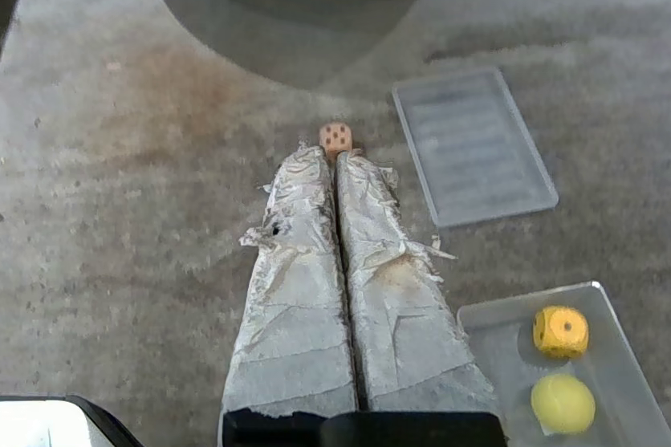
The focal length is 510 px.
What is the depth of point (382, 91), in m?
0.88
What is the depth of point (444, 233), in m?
0.75
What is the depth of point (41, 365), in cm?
71.1
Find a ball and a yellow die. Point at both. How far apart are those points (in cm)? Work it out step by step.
Ball: pixel (563, 404), depth ~ 57.0 cm
Yellow die: pixel (561, 331), depth ~ 61.2 cm
Gap across the image ~ 7.4 cm
Depth gap = 61.2 - 57.0 = 4.2 cm
Total distance = sqrt(gap across the image**2 + depth gap**2) = sqrt(7.4**2 + 4.2**2) = 8.5 cm
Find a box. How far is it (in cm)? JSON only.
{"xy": [629, 380], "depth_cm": 57.7}
